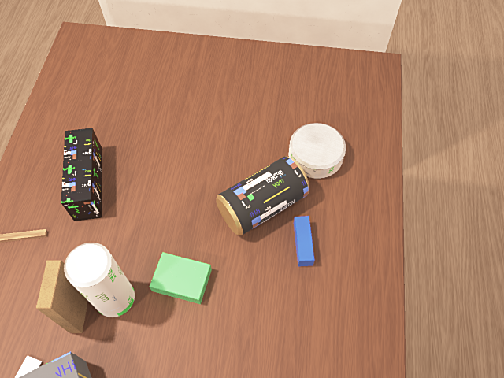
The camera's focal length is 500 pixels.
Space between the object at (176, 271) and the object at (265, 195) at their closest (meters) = 0.06
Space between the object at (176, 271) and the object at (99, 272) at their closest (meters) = 0.02
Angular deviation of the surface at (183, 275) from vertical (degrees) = 90
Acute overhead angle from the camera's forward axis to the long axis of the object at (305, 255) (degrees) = 3
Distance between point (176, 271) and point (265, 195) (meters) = 0.16
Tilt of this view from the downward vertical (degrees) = 29
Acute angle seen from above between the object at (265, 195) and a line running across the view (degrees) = 34
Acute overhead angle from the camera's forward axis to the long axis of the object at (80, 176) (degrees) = 8
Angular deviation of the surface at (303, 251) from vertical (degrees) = 90
